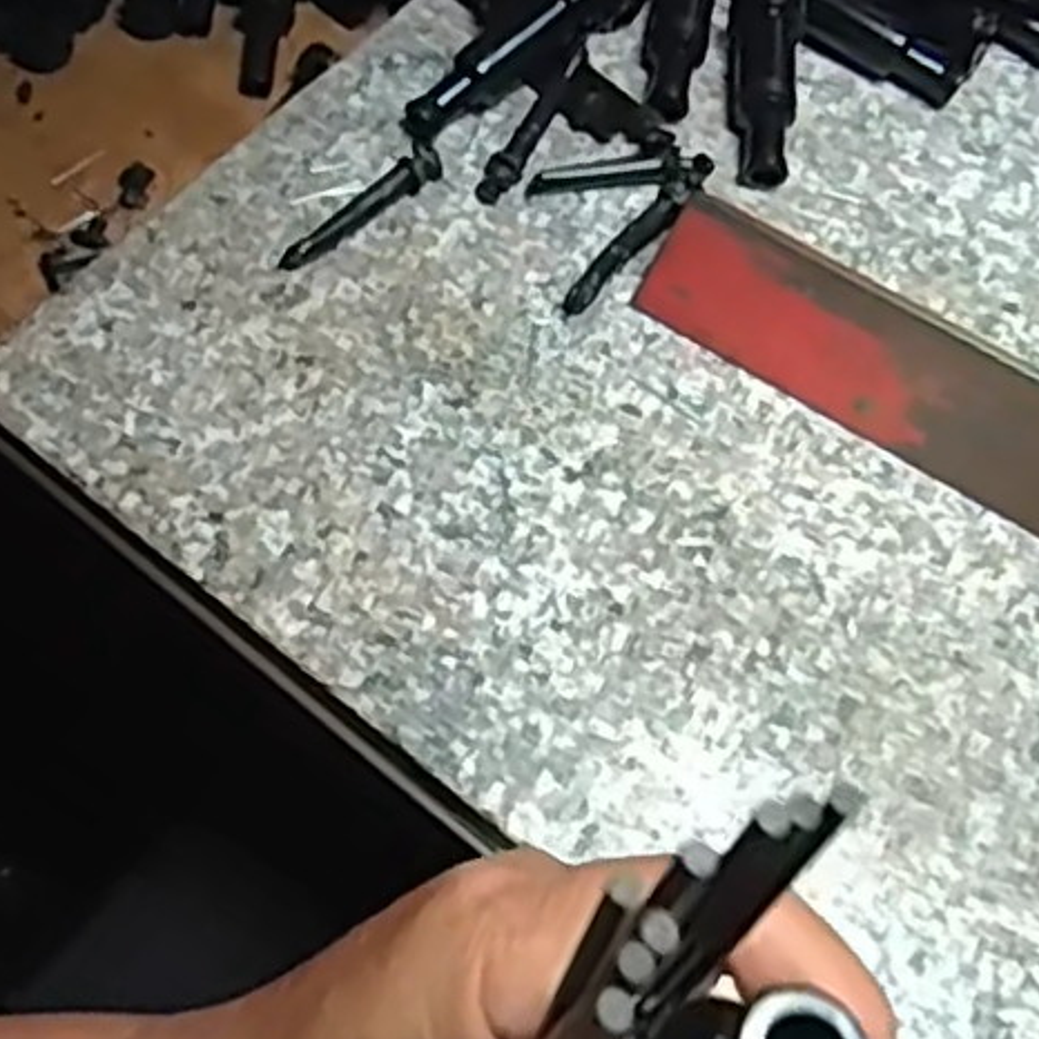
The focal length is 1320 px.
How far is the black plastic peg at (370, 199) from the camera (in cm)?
38.5
